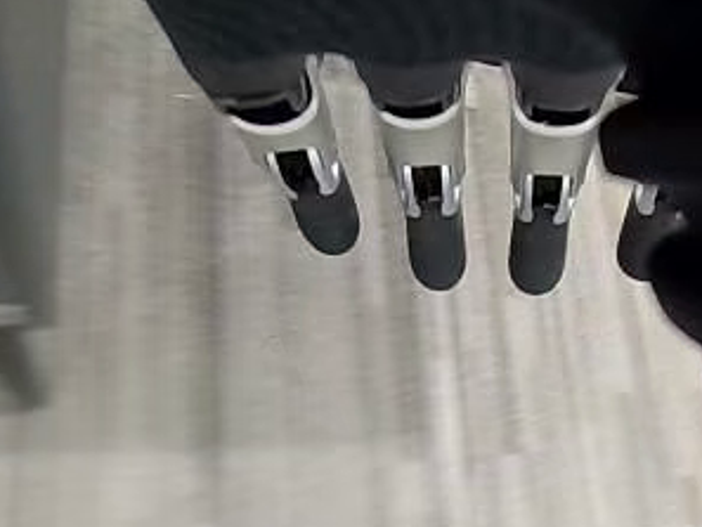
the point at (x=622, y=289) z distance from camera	81.5 cm
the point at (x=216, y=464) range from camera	60.8 cm
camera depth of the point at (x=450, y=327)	74.2 cm
